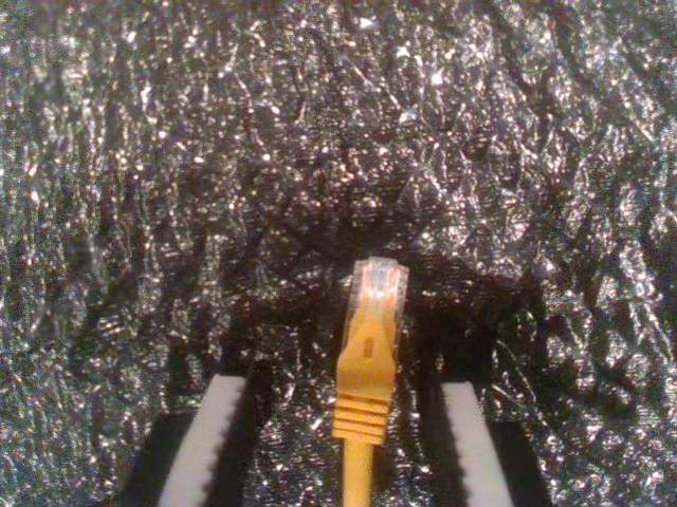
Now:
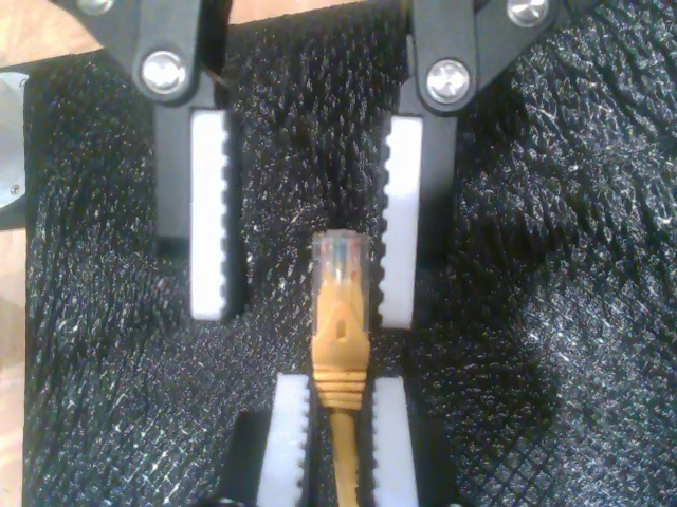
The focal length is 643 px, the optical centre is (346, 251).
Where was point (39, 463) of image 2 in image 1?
out of view
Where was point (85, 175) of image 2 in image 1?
out of view
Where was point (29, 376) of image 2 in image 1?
out of view
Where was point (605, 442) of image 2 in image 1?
out of view
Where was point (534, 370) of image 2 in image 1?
out of view
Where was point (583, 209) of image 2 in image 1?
out of view
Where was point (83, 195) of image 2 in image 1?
out of view
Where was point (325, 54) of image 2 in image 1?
out of view
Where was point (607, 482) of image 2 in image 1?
out of view
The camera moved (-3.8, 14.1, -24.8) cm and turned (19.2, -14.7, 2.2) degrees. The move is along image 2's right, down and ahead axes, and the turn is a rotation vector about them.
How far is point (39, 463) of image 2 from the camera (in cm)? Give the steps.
Same point in image 1: out of view, so can't triangulate
Estimated depth ≈ 40.4 cm
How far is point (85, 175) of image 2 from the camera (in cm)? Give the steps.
Same point in image 1: out of view, so can't triangulate
Estimated depth ≈ 42.5 cm
